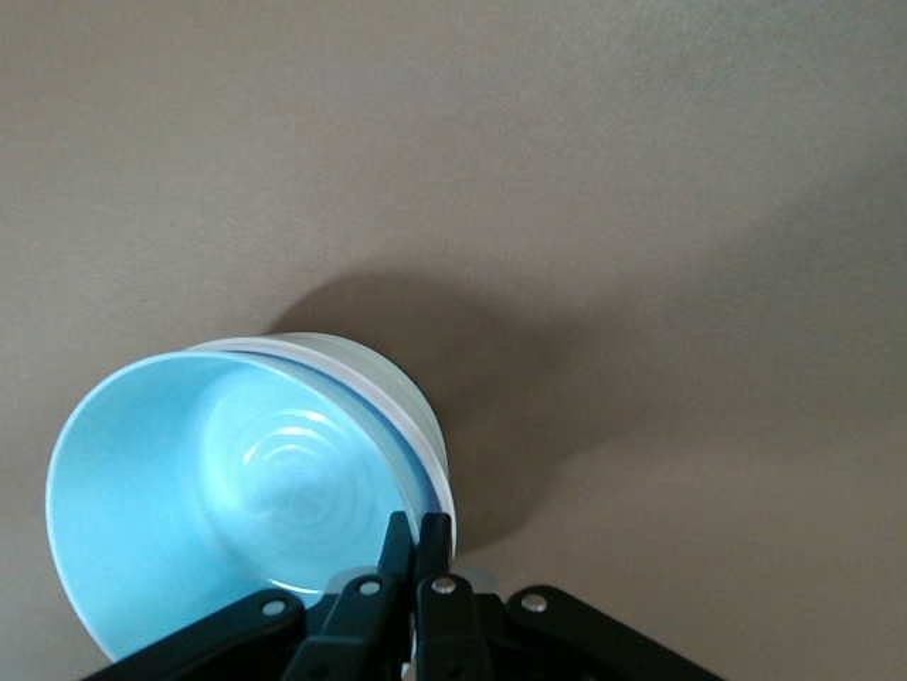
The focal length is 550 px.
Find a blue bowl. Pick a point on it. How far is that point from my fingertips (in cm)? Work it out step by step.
Where the fingertips would meet: pixel (421, 542), depth ≈ 16.4 cm
Blue bowl: pixel (216, 478), depth ≈ 20.0 cm
Ahead = object depth - fingertip depth = 20.0 - 16.4 = 3.6 cm
Right of the fingertips ≈ -7.8 cm
Down from the fingertips ≈ -1.0 cm
Distance = √(ahead² + right² + down²) = √(3.6² + (-7.8)² + (-1.0)²) = 8.6 cm
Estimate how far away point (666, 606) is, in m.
0.219
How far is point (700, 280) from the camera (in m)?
0.183
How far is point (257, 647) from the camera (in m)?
0.101
